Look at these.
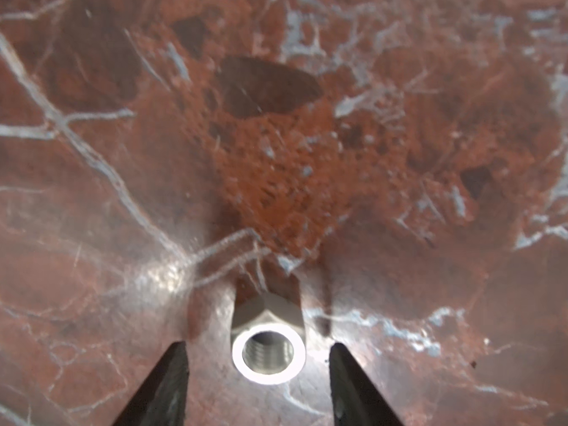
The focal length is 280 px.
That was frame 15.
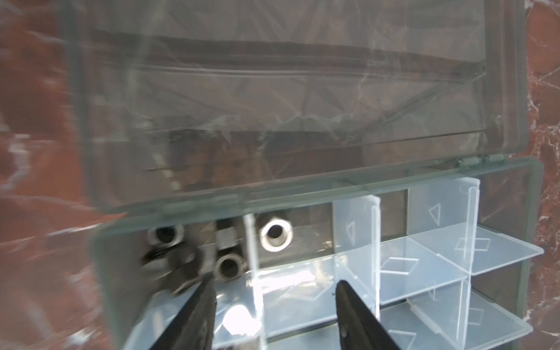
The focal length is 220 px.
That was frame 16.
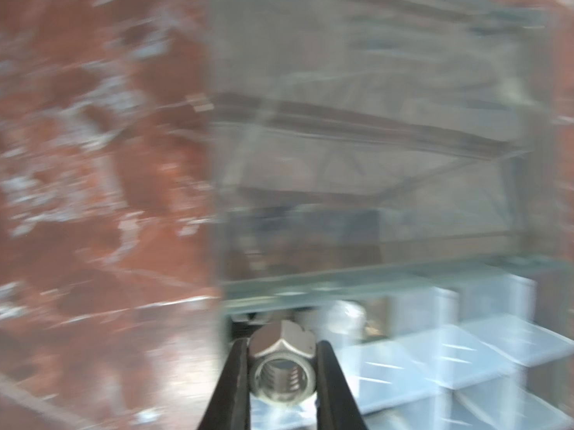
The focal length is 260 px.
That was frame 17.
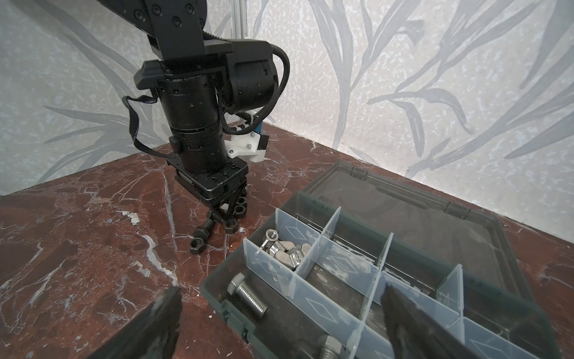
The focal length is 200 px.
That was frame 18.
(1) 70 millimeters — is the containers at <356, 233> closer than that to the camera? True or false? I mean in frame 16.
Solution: false
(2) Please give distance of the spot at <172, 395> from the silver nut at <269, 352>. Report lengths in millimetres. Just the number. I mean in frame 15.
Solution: 35
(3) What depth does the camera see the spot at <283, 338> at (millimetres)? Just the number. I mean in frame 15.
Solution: 102
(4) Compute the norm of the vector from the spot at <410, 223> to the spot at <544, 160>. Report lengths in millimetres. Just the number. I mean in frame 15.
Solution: 40
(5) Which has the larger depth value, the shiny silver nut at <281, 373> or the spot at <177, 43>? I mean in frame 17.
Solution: spot at <177, 43>
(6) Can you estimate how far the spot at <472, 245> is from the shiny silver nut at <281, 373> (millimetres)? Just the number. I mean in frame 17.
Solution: 240
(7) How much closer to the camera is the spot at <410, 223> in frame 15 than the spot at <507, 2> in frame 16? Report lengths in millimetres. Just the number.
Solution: 96
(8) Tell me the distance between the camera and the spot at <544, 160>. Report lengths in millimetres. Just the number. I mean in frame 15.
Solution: 89
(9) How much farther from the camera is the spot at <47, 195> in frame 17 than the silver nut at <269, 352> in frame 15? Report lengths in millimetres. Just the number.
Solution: 55
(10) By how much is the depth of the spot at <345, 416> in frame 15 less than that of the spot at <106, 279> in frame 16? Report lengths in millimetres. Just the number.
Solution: 28
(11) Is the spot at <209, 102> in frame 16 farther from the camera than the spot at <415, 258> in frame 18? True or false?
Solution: false
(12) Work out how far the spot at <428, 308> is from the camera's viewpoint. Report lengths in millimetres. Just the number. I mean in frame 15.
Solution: 104
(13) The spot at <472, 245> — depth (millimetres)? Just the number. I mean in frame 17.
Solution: 249
